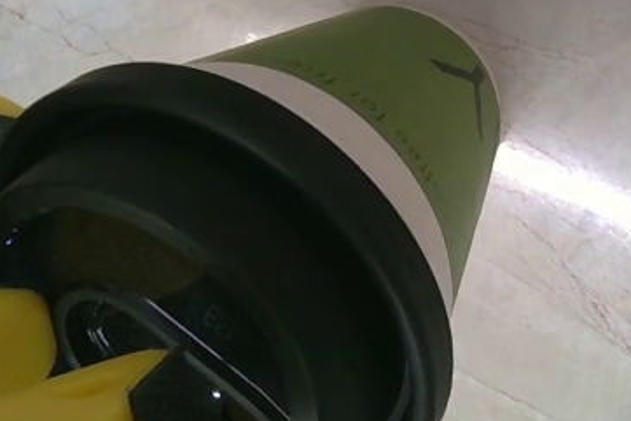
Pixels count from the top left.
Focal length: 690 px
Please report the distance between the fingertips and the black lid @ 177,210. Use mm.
around 40 mm
